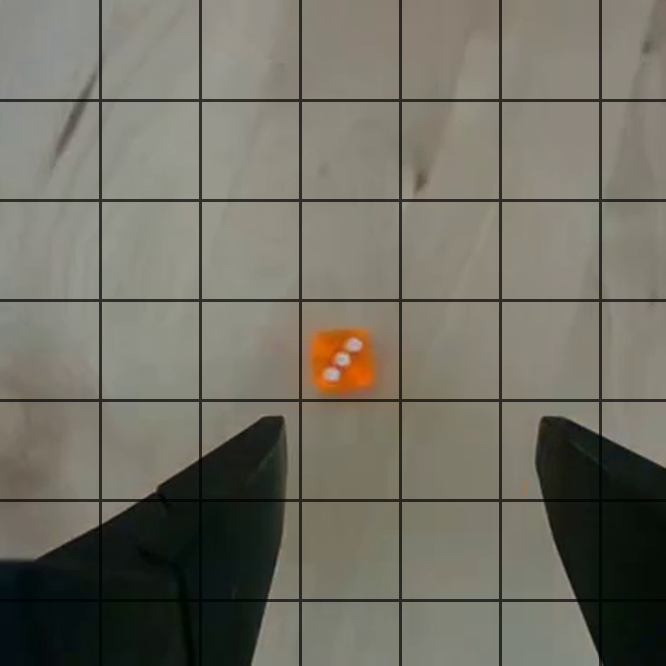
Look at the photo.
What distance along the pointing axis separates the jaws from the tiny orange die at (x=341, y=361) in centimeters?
5.1 cm

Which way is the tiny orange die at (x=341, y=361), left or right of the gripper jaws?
Left

